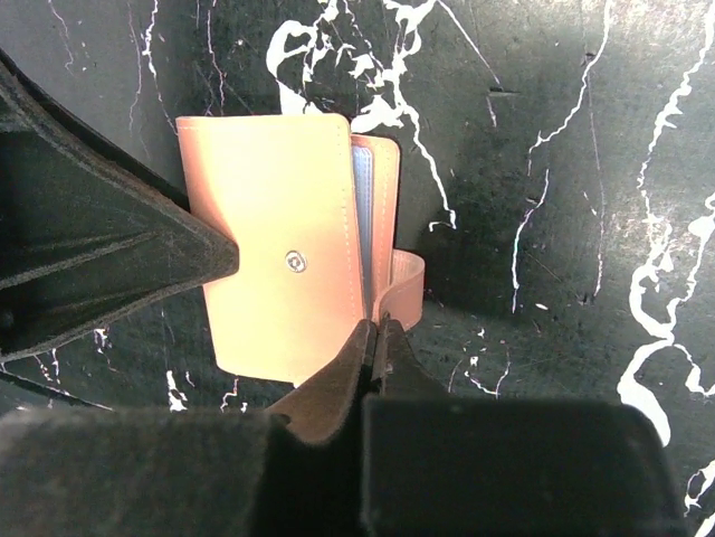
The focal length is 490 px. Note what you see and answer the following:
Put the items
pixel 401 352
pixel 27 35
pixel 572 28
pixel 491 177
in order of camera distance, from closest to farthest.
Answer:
pixel 401 352, pixel 572 28, pixel 491 177, pixel 27 35

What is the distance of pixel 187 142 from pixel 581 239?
5.54 inches

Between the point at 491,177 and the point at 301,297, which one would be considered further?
the point at 301,297

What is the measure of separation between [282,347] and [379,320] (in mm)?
61

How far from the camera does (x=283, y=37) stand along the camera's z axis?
16.9 centimetres

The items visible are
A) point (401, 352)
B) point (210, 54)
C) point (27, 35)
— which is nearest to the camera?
point (401, 352)

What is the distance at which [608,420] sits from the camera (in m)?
0.03

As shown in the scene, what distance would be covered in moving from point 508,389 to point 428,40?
0.13 m

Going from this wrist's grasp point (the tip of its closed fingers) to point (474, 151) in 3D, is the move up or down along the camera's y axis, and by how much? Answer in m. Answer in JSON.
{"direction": "up", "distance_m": 0.058}

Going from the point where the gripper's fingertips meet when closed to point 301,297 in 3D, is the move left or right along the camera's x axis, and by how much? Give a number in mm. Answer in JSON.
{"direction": "left", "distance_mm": 27}

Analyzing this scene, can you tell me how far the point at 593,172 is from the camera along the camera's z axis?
0.15 metres

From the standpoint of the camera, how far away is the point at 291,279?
0.18 metres

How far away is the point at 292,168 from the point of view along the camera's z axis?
0.545 ft

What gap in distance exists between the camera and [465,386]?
0.20 meters

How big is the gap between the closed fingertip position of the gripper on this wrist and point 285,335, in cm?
5.7

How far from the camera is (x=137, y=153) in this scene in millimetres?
211

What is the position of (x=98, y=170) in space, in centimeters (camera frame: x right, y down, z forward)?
(-7.1, -2.7, 14.0)

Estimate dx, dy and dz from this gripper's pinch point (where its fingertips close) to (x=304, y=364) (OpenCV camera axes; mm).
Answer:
(-27, 19, 47)

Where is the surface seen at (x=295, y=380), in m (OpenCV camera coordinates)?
(-0.025, 0.046, 0.201)

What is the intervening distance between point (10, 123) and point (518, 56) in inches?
5.34

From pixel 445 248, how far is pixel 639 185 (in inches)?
2.67

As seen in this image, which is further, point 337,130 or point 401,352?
point 337,130

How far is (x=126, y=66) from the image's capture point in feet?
0.64

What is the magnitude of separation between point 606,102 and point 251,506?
0.15m

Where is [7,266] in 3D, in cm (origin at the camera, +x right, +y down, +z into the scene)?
(-9.0, 0.0, 13.3)

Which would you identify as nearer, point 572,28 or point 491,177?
point 572,28

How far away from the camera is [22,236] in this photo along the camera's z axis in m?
0.14
